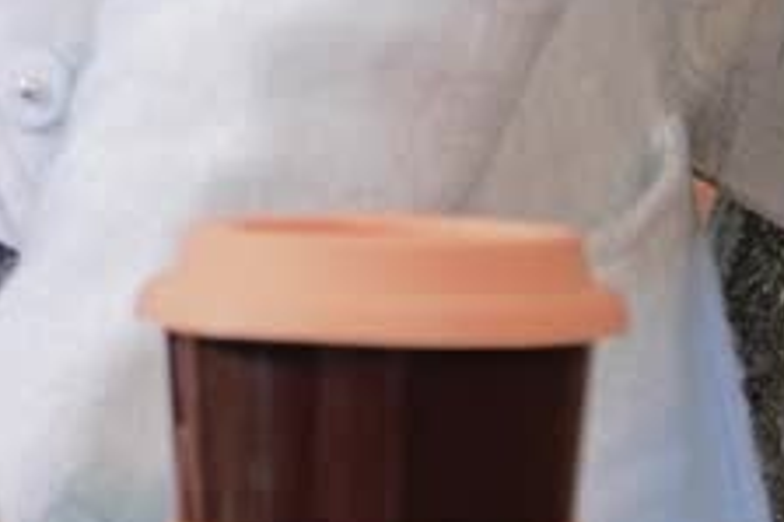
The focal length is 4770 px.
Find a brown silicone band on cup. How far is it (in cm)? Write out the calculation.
Location: (376, 439)
Edge pixels: (176, 436), (575, 443)
Apparent size = √((575 − 176)² + (443 − 436)²) = 399 px
True size ≈ 8.6 cm
Depth = focal length × true size ÷ apparent size = 4770 × 8.6 ÷ 399 = 102.8 cm
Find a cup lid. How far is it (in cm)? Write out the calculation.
Location: (386, 285)
Edge pixels: (152, 282), (621, 299)
Apparent size = √((621 − 152)² + (299 − 282)²) = 469 px
True size ≈ 10.0 cm
Depth = focal length × true size ÷ apparent size = 4770 × 10.0 ÷ 469 = 101.7 cm
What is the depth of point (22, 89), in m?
1.44
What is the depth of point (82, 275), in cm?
129.1
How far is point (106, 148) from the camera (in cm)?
131.0
